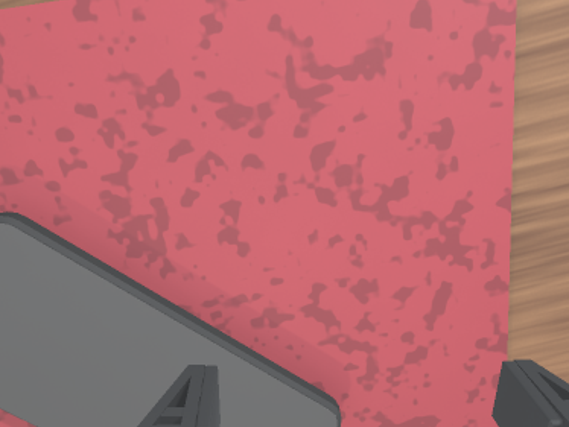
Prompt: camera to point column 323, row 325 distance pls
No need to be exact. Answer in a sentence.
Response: I'd say 183 mm.

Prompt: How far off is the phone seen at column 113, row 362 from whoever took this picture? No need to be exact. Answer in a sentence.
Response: It's about 173 mm away.

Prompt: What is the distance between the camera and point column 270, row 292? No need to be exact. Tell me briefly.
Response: Maybe 178 mm.

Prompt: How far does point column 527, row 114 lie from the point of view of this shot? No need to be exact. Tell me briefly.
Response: Somewhere near 167 mm.

